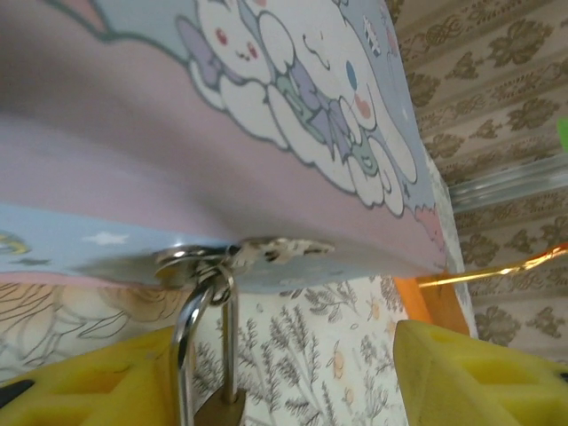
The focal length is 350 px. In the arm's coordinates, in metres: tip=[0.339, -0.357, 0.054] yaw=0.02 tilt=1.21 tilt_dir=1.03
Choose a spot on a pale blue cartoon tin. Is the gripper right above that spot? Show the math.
Pale blue cartoon tin: pixel (267, 115)
Where the gripper would land: (193, 349)
Gap right in the image ≈ -0.054 m, after correcting for the viewing angle (in raw pixels, the point is right of the landing spot)
Gap up in the image ≈ 0.022 m
Image right, in the arm's axes = (cos(yaw), sin(yaw)) = (cos(0.02), sin(0.02)) = (1.000, 0.020)
Image up, in the arm's axes = (-sin(yaw), cos(yaw)) = (-0.020, 1.000)
Move = gap right × image right + gap up × image up = -0.054 × (1.000, 0.020) + 0.022 × (-0.020, 1.000) = (-0.054, 0.021) m
Target = tip + move = (0.339, -0.357) + (-0.054, 0.021) = (0.285, -0.336) m
Length of the move = √((-0.054)² + 0.021²) = 0.058 m
Lined up (within 0.02 m)? 0.058 ≥ 0.02, so no
